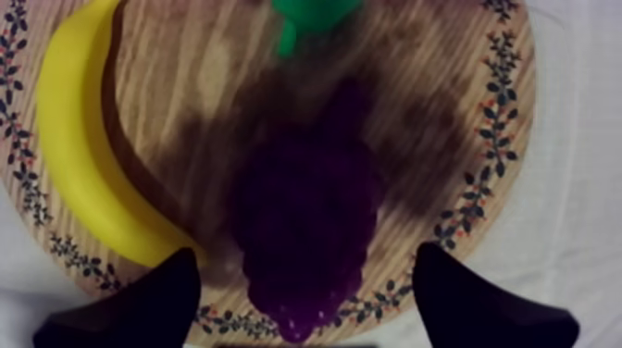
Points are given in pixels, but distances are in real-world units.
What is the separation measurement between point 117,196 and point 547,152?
0.231m

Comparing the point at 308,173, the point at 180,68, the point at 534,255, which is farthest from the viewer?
the point at 534,255

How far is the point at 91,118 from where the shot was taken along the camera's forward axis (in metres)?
0.134

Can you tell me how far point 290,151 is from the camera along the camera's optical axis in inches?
5.28

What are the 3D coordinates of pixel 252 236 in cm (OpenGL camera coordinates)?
(-2.8, -2.5, -14.2)

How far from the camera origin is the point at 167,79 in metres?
0.155

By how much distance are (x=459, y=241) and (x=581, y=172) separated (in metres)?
0.102

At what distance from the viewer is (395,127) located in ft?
0.566

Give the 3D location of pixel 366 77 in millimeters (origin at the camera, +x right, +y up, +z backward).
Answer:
(21, 46, -164)

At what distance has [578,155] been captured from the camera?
7.38 inches

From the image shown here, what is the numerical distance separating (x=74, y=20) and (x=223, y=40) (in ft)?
0.236

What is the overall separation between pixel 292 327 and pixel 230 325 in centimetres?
5.5

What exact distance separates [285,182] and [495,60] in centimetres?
12.0

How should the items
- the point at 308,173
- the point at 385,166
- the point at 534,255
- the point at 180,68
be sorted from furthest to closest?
the point at 534,255
the point at 385,166
the point at 180,68
the point at 308,173

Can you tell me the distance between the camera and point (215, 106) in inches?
6.37

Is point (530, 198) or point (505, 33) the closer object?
point (505, 33)

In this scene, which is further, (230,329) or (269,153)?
(230,329)

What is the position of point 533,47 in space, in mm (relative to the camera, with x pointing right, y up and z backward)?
(111, 67, -156)

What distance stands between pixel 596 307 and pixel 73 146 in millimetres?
401

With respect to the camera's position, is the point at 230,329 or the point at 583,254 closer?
the point at 230,329

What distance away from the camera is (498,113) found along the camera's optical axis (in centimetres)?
16.8

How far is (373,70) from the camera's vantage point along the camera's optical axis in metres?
0.163

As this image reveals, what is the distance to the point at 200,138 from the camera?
0.543 feet
